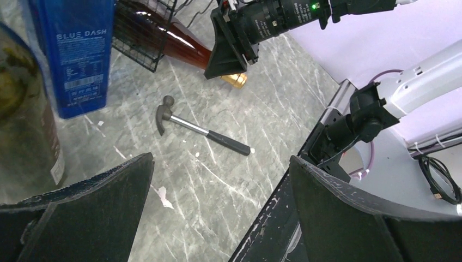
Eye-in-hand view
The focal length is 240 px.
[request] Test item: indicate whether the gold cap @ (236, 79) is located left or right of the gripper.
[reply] Right
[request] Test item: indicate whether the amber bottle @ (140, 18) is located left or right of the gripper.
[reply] Left
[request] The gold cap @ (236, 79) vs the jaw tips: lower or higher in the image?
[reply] Higher
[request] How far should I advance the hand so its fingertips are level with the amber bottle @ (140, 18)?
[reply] Approximately 11.1 in
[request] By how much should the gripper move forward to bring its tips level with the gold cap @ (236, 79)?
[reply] Approximately 10.3 in
